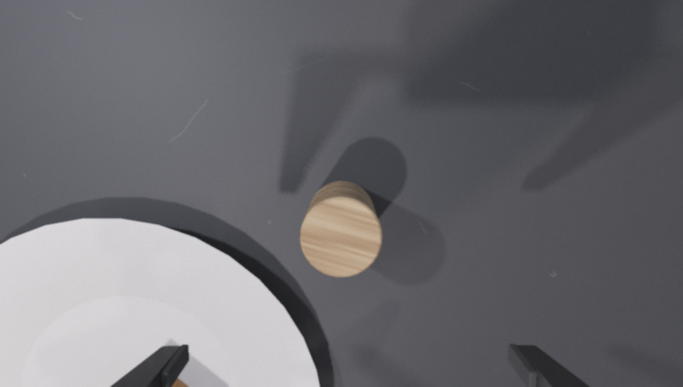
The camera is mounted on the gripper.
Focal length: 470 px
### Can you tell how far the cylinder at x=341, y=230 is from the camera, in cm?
20.3 centimetres.

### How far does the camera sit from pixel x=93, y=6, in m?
0.244 metres.

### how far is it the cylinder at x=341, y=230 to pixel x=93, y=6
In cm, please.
17.7 centimetres.

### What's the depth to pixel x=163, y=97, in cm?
25.1 centimetres.

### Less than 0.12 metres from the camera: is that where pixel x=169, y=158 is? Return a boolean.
False

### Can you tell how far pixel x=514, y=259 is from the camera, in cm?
26.4 centimetres.

